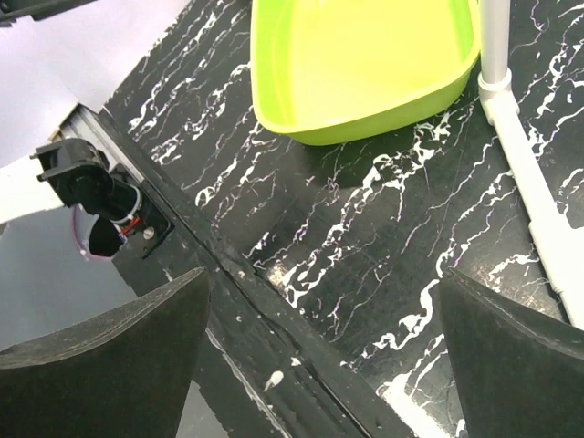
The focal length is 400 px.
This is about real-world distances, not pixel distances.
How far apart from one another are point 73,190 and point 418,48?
494 mm

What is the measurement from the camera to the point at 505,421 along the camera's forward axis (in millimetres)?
87

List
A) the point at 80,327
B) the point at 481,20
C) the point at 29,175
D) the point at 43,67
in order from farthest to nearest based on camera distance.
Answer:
1. the point at 43,67
2. the point at 29,175
3. the point at 481,20
4. the point at 80,327

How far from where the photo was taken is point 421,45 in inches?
20.19

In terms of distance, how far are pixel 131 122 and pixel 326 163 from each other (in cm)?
42.0

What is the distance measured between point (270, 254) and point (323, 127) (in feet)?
0.576

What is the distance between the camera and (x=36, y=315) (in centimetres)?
68.5

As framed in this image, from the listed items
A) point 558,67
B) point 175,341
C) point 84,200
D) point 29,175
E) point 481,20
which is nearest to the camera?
point 175,341

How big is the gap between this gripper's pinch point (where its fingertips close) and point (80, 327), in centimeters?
8.2

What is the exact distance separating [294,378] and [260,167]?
287 millimetres

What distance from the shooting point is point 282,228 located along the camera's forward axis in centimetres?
51.9

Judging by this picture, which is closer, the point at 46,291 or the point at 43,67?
the point at 46,291

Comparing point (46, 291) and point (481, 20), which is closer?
point (481, 20)

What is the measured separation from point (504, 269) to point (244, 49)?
1.763 ft

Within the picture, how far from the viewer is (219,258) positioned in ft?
1.812

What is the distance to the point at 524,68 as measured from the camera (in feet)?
1.441

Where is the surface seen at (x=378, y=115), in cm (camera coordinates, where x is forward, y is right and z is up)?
(42.4, 9.4, 11.2)

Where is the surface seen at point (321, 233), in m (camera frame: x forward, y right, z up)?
(0.490, 0.038, -0.017)

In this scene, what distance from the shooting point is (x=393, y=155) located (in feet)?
1.576

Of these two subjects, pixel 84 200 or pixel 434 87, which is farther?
pixel 84 200

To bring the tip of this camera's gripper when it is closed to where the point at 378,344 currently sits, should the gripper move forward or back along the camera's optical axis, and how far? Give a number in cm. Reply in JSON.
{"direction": "forward", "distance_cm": 26.4}

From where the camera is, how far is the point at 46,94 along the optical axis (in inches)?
31.18

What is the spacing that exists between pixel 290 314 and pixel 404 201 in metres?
0.190

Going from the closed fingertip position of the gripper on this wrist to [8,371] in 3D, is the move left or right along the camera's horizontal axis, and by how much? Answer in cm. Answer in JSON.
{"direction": "left", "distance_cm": 5.1}

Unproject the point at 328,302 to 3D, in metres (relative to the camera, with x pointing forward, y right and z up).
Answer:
(0.455, 0.043, -0.096)

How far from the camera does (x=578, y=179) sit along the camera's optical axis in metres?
0.373

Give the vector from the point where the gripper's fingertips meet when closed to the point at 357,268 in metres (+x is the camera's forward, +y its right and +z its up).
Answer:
(0.304, 0.064, -0.037)
